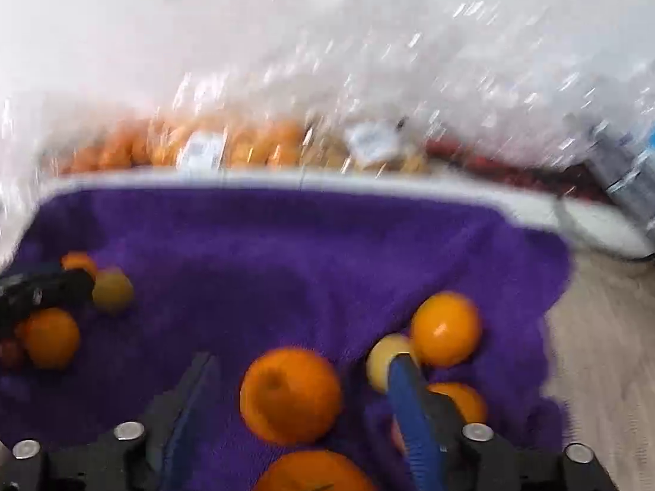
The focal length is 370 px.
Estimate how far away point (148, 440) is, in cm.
7.0
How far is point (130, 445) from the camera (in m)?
0.07
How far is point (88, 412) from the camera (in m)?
0.16
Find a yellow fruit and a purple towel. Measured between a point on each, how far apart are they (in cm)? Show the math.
Yellow fruit: at (377, 373), depth ≈ 15.1 cm
Purple towel: at (235, 274), depth ≈ 22.5 cm
Offset in the image plane ≈ 8.5 cm
Depth offset = 22.5 - 15.1 = 7.4 cm
Distance = √(offset in the image plane² + depth offset²) = √(8.5² + 7.4²) = 11.3 cm
